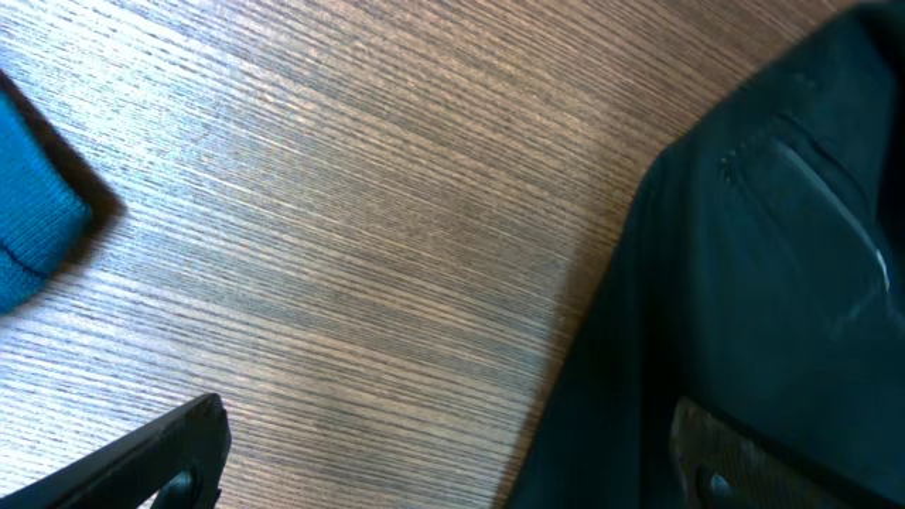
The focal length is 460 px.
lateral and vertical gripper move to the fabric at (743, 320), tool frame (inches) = right 4.3, down 0.9
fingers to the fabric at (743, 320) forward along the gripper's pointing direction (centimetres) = 7.1
